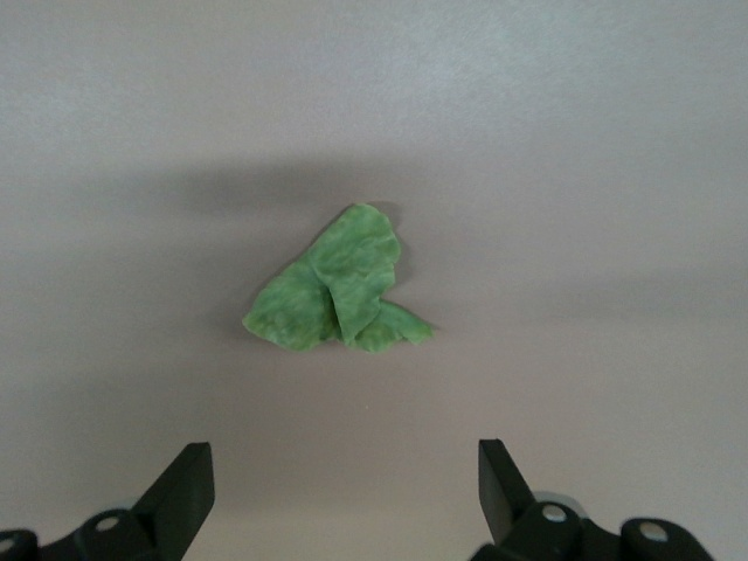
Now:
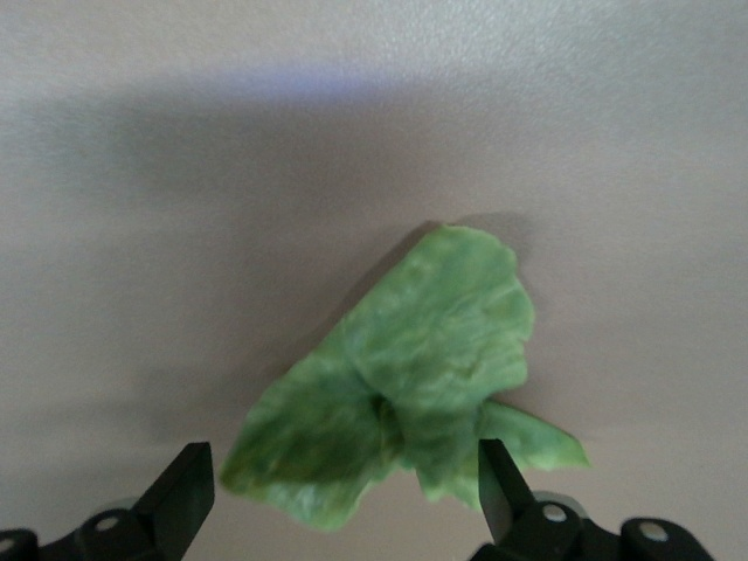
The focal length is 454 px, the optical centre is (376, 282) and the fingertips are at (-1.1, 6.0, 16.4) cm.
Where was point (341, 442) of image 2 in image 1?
[304, 308]
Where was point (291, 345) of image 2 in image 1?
[284, 260]
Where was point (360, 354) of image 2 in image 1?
[316, 262]
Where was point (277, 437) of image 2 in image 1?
[274, 301]
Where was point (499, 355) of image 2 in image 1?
[381, 267]
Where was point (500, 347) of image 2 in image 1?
[382, 264]
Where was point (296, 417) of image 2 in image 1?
[282, 294]
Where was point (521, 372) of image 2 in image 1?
[392, 277]
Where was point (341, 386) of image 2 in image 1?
[306, 278]
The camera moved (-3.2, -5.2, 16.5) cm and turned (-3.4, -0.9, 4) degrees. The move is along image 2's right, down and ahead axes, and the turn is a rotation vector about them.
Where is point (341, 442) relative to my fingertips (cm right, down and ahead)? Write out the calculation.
Match in image 1: (304, 308)
Lens distortion: small
Without the rotation = (304, 308) rotated by (3.4, 0.9, -4) degrees = (312, 286)
Shift in y = 286 - 442 = -156 px
Pixels from centre = 286 - 282 = 4 px
Depth = (focal length * move down - pixels from centre * move ahead) / shift = (454 * (-5.2) - 4 * 16.5) / (-156) = (-2360.8 - 66) / (-156) = -2426.8 / (-156) = 15.6 cm
Right of the camera = (x - centre x) * depth / focal length = (341 - 376) * 15.6 / 454 = -1.2 cm
Down from the camera = (y - centre y) * depth / focal length = (442 - 282) * 15.6 / 454 = 5.5 cm
From the fingertips = (right, down, depth) - fingertips = (-1.2, 5.5, 15.6) - (-1.1, 6.0, 16.4) = (-0.1, -0.5, -0.8) cm
Would closing now pinch that exact spot? yes
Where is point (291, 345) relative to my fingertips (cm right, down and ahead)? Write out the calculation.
Match in image 1: (284, 260)
Lens distortion: small
Without the rotation = (284, 260) rotated by (3.4, 0.9, -4) degrees = (289, 239)
Shift in y = 239 - 345 = -106 px
Pixels from centre = 239 - 282 = -43 px
Depth = (focal length * move down - pixels from centre * move ahead) / shift = (454 * (-5.2) - (-43) * 16.5) / (-106) = (-2360.8 - (-709.5)) / (-106) = -1651.3 / (-106) = 15.6 cm
Right of the camera = (x - centre x) * depth / focal length = (291 - 376) * 15.6 / 454 = -2.9 cm
Down from the camera = (y - centre y) * depth / focal length = (345 - 282) * 15.6 / 454 = 2.2 cm
From the fingertips = (right, down, depth) - fingertips = (-2.9, 2.2, 15.6) - (-1.1, 6.0, 16.4) = (-1.8, -3.8, -0.8) cm
Would closing now pinch that exact spot? no
